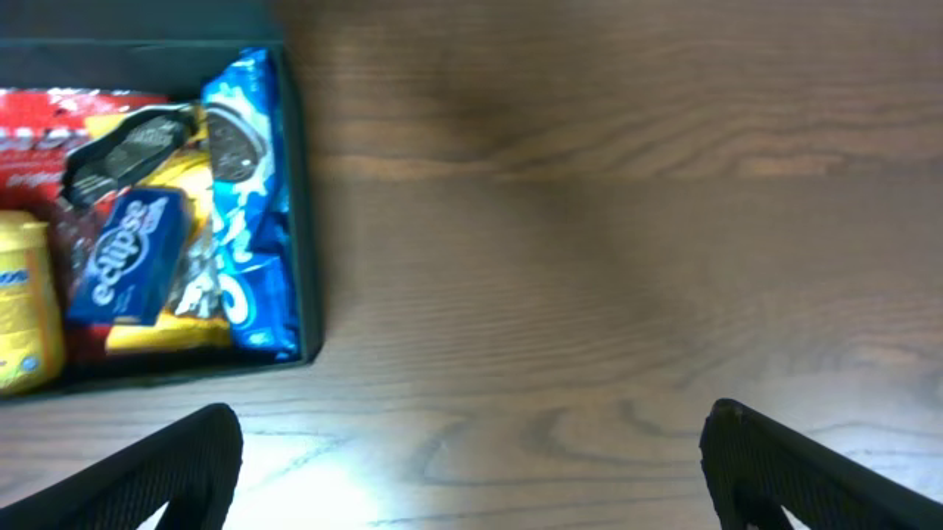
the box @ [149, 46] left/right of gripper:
Left.
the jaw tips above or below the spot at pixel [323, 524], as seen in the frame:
Above.
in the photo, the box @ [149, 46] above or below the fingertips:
Above.
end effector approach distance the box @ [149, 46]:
0.201 meters.
